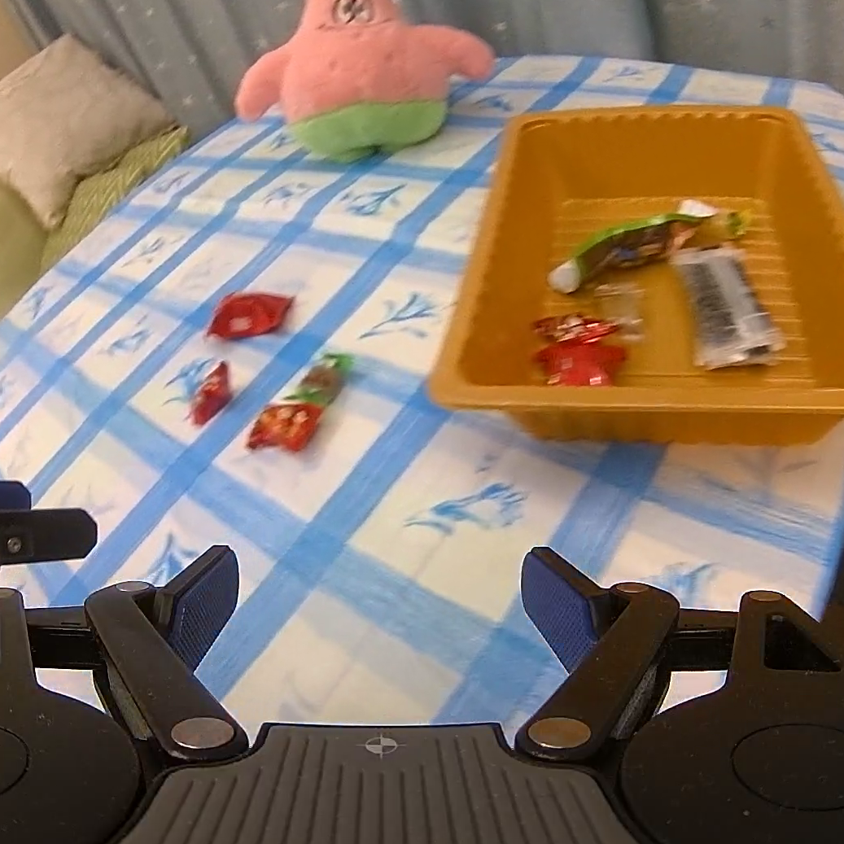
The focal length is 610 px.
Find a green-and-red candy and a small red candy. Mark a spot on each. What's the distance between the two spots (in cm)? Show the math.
Green-and-red candy: at (330, 380), depth ≈ 36.8 cm
Small red candy: at (212, 392), depth ≈ 39.3 cm
Offset across the image ≈ 8.1 cm
Depth offset = 39.3 - 36.8 = 2.5 cm
Total distance = √(offset across the image² + depth offset²) = √(8.1² + 2.5²) = 8.5 cm
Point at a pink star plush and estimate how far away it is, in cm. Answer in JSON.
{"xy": [362, 53], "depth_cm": 48.2}
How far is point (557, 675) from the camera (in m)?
0.23
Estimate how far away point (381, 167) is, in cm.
56.0
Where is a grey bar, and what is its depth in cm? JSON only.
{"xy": [728, 321], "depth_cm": 28.2}
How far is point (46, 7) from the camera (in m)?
1.20
